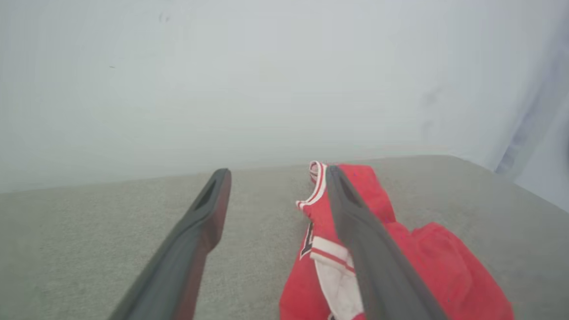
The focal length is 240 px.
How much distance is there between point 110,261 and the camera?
0.249 metres

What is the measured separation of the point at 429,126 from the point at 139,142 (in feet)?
2.734

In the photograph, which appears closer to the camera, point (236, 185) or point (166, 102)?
point (236, 185)

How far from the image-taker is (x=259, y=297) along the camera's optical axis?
0.741 feet

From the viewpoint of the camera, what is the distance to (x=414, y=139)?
76.7 centimetres

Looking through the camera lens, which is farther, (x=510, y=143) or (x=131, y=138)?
(x=510, y=143)

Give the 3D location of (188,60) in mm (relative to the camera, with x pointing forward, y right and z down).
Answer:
(485, -197, -204)

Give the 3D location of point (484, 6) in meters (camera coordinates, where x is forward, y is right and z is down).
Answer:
(0.631, 0.570, -0.437)

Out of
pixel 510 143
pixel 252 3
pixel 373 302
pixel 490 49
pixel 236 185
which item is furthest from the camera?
pixel 510 143

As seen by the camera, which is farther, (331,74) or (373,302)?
(331,74)

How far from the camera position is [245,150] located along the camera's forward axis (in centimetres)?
60.8

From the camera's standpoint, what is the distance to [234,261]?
0.259 m

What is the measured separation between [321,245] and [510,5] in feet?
3.129

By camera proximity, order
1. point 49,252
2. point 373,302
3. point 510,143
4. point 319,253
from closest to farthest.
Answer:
point 373,302 → point 319,253 → point 49,252 → point 510,143

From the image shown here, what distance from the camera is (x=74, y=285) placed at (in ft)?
0.729

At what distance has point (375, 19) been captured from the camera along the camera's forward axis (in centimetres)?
56.2

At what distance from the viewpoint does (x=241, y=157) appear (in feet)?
2.014

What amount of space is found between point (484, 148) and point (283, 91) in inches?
34.16

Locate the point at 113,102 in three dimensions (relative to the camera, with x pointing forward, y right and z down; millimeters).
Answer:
(479, -345, -117)

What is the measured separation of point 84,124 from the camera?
1.580 feet

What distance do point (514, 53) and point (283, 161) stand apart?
2.795 feet

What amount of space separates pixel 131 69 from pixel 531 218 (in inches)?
30.08

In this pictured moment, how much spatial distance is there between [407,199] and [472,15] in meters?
0.626
